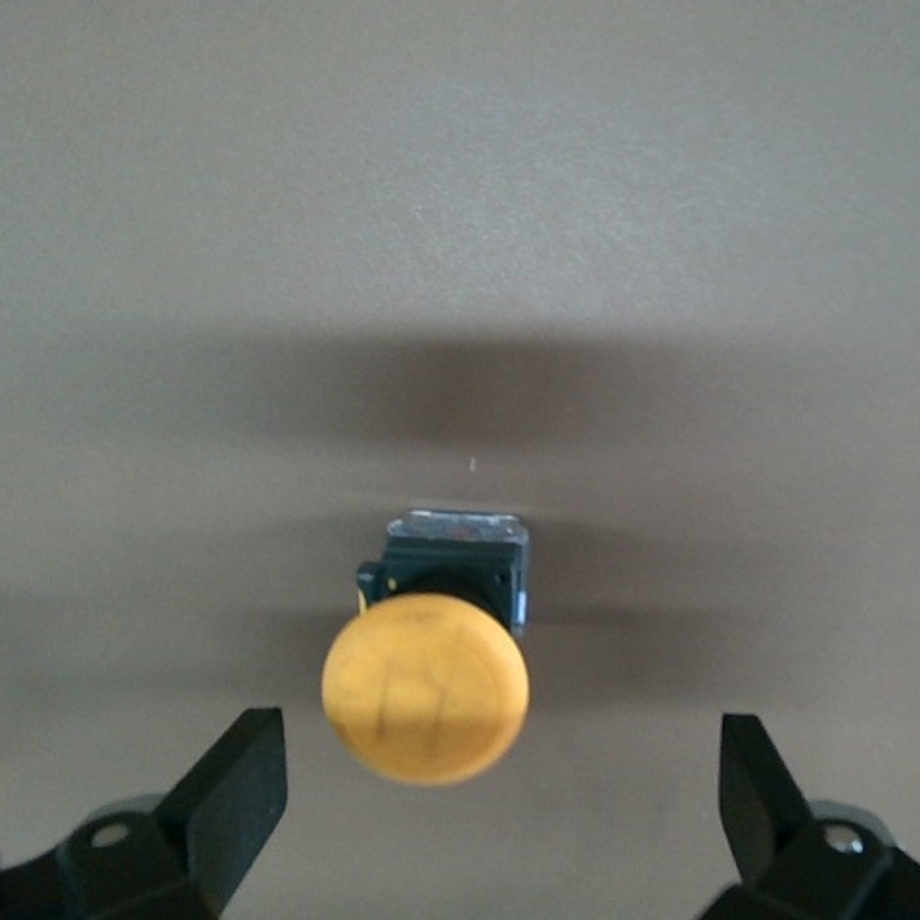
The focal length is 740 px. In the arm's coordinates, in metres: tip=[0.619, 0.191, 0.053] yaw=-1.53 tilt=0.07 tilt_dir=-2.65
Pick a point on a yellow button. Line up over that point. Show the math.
Yellow button: at (422, 687)
Where the gripper would land: (514, 633)
Offset right in the picture ≈ -0.015 m
Offset up in the picture ≈ 0.024 m (as if seen from straight overhead; perspective puts the point's pixel below the landing spot)
Picture right, in the arm's axes = (cos(yaw), sin(yaw)) = (cos(-1.53), sin(-1.53)) = (0.041, -0.999)
Picture up, in the arm's axes = (-sin(yaw), cos(yaw)) = (0.999, 0.041)
Move = offset right · picture right + offset up · picture up = -0.015 · (0.041, -0.999) + 0.024 · (0.999, 0.041) = (0.023, 0.016) m
New position = tip + move = (0.619, 0.191) + (0.023, 0.016) = (0.642, 0.207) m
Distance to move = √(0.023² + 0.016²) = 0.028 m
Already lined up (within 0.02 m)? 0.028 ≥ 0.02, so no
